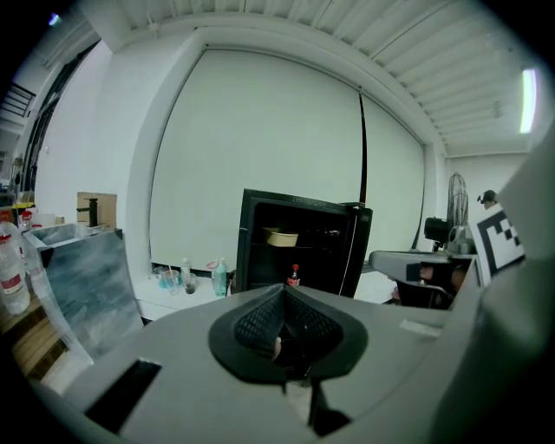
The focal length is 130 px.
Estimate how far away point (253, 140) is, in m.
0.845
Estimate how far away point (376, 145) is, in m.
1.105
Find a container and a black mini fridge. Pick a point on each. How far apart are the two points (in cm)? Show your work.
Container: pixel (278, 238), depth ≈ 44.7 cm
Black mini fridge: pixel (328, 251), depth ≈ 49.8 cm
Difference in the image plane ≈ 20.8 cm
Depth difference = 49.8 - 44.7 = 5.1 cm
Straight-line distance = √(difference in the image plane² + depth difference²) = √(20.8² + 5.1²) = 21.4 cm
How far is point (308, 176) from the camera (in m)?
0.961
